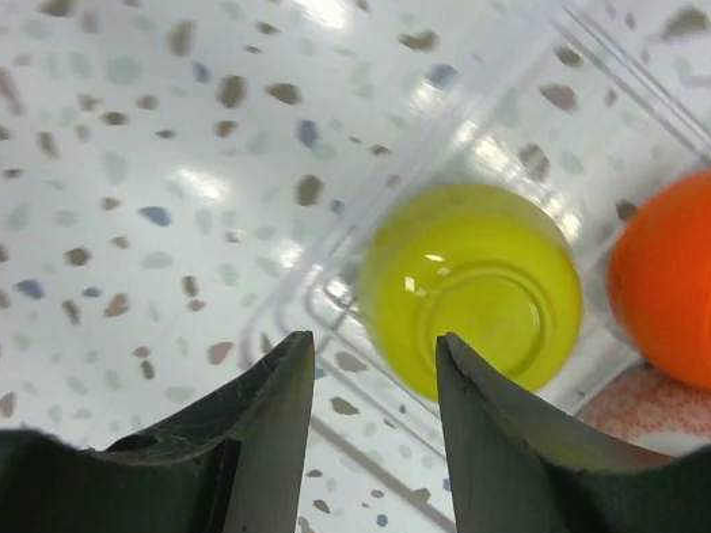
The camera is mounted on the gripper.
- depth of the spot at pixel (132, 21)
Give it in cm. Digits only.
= 31.2
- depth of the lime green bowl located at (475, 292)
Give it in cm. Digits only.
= 23.0
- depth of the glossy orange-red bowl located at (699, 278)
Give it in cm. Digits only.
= 22.5
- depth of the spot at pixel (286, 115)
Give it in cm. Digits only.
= 31.1
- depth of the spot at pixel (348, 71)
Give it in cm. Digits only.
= 30.1
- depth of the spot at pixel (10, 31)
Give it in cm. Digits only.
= 32.2
